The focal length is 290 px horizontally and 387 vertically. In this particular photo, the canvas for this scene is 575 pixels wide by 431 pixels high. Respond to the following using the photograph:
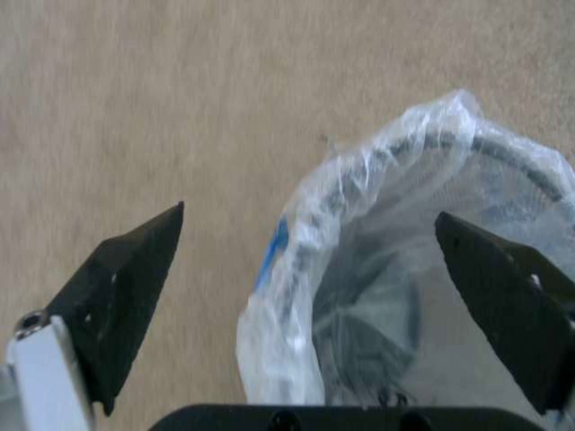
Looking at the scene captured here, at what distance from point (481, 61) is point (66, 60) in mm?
738

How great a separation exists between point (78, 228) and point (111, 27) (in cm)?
27.6

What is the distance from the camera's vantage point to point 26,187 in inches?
18.85

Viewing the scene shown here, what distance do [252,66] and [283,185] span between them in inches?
6.71

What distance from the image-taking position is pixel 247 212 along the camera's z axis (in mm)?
481

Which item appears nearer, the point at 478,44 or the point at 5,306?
the point at 5,306

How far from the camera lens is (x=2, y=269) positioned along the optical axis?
461 millimetres

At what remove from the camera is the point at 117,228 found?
1.530 ft

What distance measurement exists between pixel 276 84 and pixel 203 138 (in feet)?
0.473

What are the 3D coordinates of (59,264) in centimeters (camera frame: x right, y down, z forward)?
(-36.4, 5.7, 45.9)

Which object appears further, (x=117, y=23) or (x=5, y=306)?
(x=117, y=23)

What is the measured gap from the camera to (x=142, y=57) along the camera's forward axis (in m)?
0.511

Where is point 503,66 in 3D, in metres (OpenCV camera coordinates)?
(0.381, -0.200, 0.507)

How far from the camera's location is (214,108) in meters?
0.502

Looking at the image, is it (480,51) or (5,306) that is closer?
(5,306)

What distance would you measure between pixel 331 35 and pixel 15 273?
0.604 meters

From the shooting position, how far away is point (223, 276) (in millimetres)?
470

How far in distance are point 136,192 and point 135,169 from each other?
3.0 centimetres

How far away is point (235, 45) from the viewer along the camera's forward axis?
51.7cm

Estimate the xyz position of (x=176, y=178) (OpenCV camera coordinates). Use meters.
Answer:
(-0.183, -0.048, 0.483)

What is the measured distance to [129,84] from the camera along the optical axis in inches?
19.82
